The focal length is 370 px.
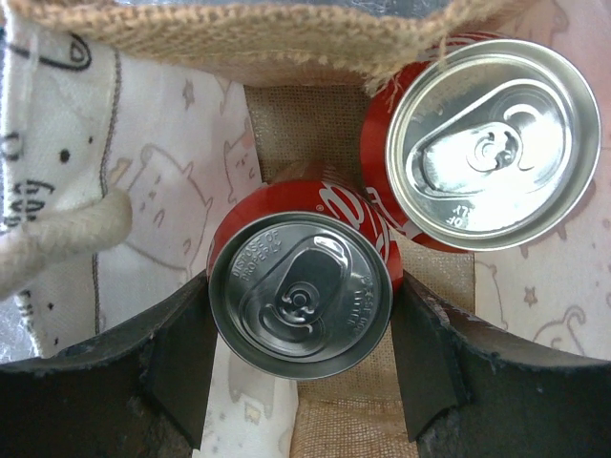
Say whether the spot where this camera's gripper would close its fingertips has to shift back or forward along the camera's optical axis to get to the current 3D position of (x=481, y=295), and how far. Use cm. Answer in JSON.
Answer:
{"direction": "forward", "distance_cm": 6.8}

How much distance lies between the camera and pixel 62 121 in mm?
76

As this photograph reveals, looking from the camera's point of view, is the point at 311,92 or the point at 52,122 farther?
the point at 311,92

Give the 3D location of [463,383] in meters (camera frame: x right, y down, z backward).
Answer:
(0.030, 0.031, -0.074)

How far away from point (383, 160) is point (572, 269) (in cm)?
17.2

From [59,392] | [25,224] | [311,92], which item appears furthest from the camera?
[311,92]

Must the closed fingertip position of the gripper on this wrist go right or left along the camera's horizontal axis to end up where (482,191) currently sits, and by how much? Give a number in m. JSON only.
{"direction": "right", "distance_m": 0.047}

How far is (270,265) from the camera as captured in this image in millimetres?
102

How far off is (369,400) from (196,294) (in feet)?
0.550

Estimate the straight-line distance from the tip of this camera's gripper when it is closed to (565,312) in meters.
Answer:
0.166

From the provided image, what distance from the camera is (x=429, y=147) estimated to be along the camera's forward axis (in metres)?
0.097

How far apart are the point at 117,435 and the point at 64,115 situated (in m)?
0.064

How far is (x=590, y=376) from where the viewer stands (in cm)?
4.2

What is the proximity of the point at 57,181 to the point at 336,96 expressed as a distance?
6.06 inches

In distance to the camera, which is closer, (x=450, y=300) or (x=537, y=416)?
(x=537, y=416)

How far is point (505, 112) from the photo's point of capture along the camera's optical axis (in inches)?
3.67

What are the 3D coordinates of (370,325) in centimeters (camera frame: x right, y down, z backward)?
(1.7, 2.8, -10.7)

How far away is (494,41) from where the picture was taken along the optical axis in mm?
90

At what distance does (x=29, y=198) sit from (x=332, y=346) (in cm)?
8.1

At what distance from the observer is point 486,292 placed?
8.52 inches

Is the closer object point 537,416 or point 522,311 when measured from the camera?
point 537,416

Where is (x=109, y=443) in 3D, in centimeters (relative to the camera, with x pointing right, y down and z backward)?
(-3.7, 3.9, -6.7)

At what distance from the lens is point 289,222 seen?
0.098m

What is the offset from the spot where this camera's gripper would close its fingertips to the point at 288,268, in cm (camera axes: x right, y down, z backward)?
(-0.4, -0.8, 4.8)

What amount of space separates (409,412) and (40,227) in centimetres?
11.1

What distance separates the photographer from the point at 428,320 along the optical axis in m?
0.095

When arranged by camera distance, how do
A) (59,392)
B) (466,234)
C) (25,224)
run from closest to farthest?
(59,392)
(25,224)
(466,234)
